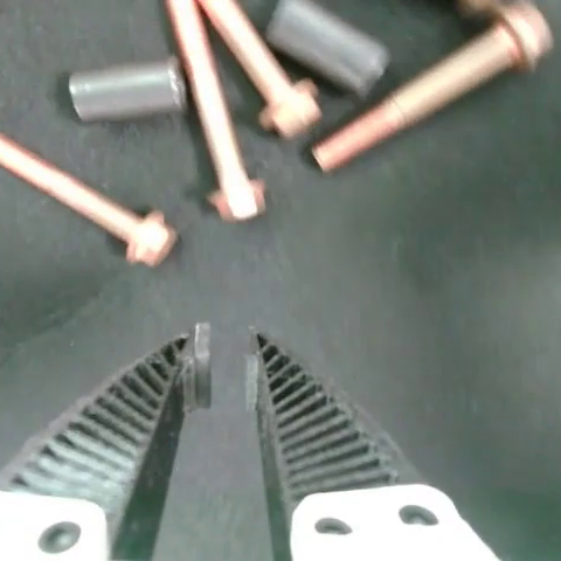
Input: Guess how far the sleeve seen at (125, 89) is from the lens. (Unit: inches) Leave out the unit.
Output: 7
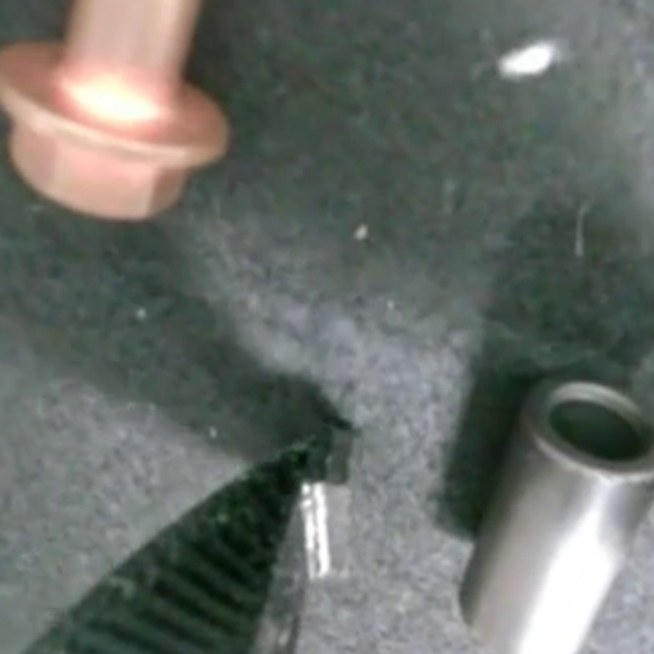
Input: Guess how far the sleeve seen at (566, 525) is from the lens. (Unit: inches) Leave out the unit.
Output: 5
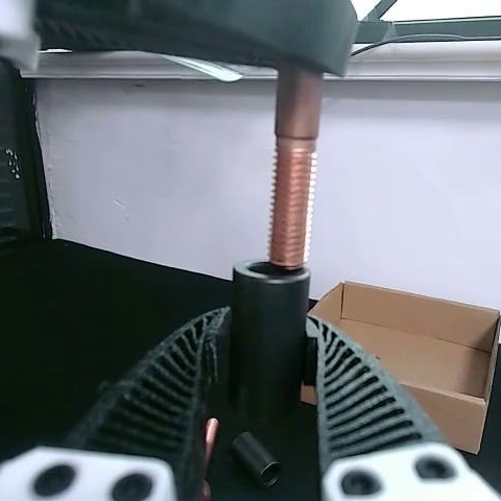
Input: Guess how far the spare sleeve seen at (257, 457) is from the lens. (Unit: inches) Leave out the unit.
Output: 12
